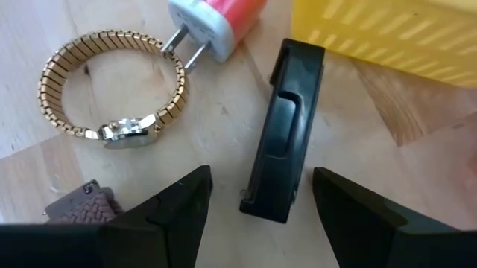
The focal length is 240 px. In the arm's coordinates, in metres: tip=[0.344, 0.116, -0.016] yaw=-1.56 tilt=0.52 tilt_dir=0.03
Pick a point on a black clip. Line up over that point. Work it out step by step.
Black clip: pixel (282, 130)
Where the gripper would land: (262, 177)
Error right in the picture: about 0.004 m
Error up in the picture: about 0.015 m
Picture right, in the arm's axes = (cos(yaw), sin(yaw)) = (cos(-1.56), sin(-1.56)) = (0.011, -1.000)
Picture up, in the arm's axes = (-sin(yaw), cos(yaw)) = (1.000, 0.011)
Move = error right * picture right + error up * picture up = 0.004 * (0.011, -1.000) + 0.015 * (1.000, 0.011) = (0.015, -0.004) m
Target = tip + move = (0.344, 0.116) + (0.015, -0.004) = (0.359, 0.112) m
Distance to move = sqrt(0.015^2 + (-0.004)^2) = 0.016 m
Lined up already (within 0.02 m)? 0.016 < 0.02, so yes
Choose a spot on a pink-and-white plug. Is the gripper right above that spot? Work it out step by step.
Pink-and-white plug: pixel (216, 21)
Where the gripper would land: (262, 177)
Error right in the picture: about -0.018 m
Error up in the picture: about 0.057 m
Picture right, in the arm's axes = (cos(yaw), sin(yaw)) = (cos(-1.56), sin(-1.56)) = (0.011, -1.000)
Picture up, in the arm's axes = (-sin(yaw), cos(yaw)) = (1.000, 0.011)
Move = error right * picture right + error up * picture up = -0.018 * (0.011, -1.000) + 0.057 * (1.000, 0.011) = (0.057, 0.019) m
Target = tip + move = (0.344, 0.116) + (0.057, 0.019) = (0.401, 0.135) m
Distance to move = sqrt(0.057^2 + 0.019^2) = 0.060 m
Lined up (within 0.02 m)? 0.060 >= 0.02, so no
